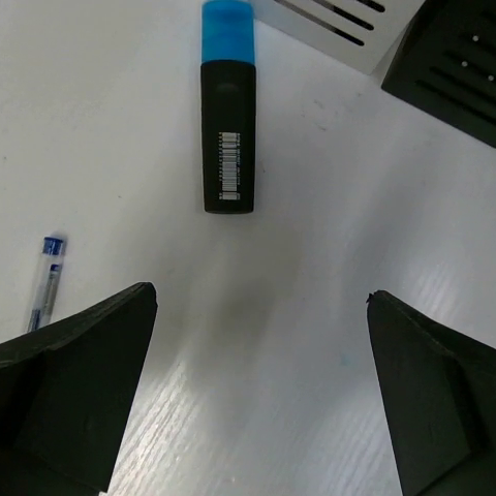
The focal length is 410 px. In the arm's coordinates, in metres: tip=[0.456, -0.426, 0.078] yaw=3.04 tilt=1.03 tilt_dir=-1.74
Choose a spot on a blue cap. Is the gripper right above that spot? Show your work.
Blue cap: at (228, 33)
Spot straight below the gripper: (252, 300)
Offset right in the image ~ -0.015 m
Offset up in the image ~ 0.127 m
Image right, in the arm's axes = (cos(yaw), sin(yaw)) = (cos(3.04), sin(3.04)) = (-0.995, 0.101)
Image up, in the arm's axes = (-sin(yaw), cos(yaw)) = (-0.101, -0.995)
Move = offset right * image right + offset up * image up = -0.015 * (-0.995, 0.101) + 0.127 * (-0.101, -0.995) = (0.002, -0.128) m
Goal = tip + move = (0.456, -0.426) + (0.002, -0.128) = (0.458, -0.554) m
Length of the move = sqrt(0.002**2 + (-0.128)**2) = 0.128 m
Lined up (within 0.02 m)? 0.128 >= 0.02, so no
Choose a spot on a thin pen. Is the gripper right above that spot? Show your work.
Thin pen: at (47, 281)
Spot straight below the gripper: (252, 300)
Offset right in the image ~ -0.098 m
Offset up in the image ~ 0.007 m
Image right, in the arm's axes = (cos(yaw), sin(yaw)) = (cos(3.04), sin(3.04)) = (-0.995, 0.101)
Image up, in the arm's axes = (-sin(yaw), cos(yaw)) = (-0.101, -0.995)
Move = offset right * image right + offset up * image up = -0.098 * (-0.995, 0.101) + 0.007 * (-0.101, -0.995) = (0.097, -0.017) m
Goal = tip + move = (0.456, -0.426) + (0.097, -0.017) = (0.553, -0.443) m
Length of the move = sqrt(0.097**2 + (-0.017)**2) = 0.098 m
Lined up (within 0.02 m)? 0.098 >= 0.02, so no
